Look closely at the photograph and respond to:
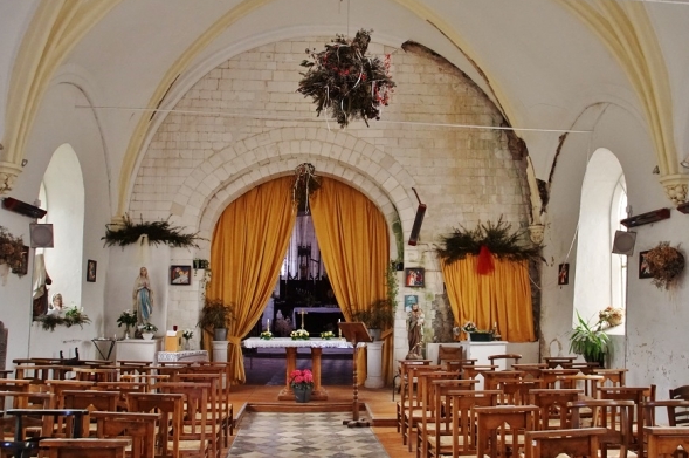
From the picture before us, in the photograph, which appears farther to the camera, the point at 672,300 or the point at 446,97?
the point at 446,97

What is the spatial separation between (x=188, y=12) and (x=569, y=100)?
5911mm

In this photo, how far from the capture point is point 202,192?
13623 mm

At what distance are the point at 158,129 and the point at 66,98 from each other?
9.04 feet

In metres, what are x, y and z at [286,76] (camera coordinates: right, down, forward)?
(-1.03, -2.69, 13.93)

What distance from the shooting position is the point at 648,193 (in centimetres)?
986

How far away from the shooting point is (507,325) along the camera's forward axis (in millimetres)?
13580

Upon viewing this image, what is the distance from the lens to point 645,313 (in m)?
9.84

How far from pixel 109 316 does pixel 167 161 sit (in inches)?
110

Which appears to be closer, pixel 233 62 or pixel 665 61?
pixel 665 61

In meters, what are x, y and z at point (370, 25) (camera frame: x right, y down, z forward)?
(0.45, -3.59, 13.83)

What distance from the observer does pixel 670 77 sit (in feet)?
28.4

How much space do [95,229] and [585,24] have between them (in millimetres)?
7883

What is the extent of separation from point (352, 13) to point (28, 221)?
6473 mm

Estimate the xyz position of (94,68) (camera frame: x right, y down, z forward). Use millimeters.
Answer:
(-3633, -2328, 11501)

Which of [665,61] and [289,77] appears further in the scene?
[289,77]

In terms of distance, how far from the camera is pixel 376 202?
1423cm

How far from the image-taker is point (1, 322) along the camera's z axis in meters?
9.05

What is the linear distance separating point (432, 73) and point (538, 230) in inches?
132

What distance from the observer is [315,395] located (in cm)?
1183

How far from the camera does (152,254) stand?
43.4 feet
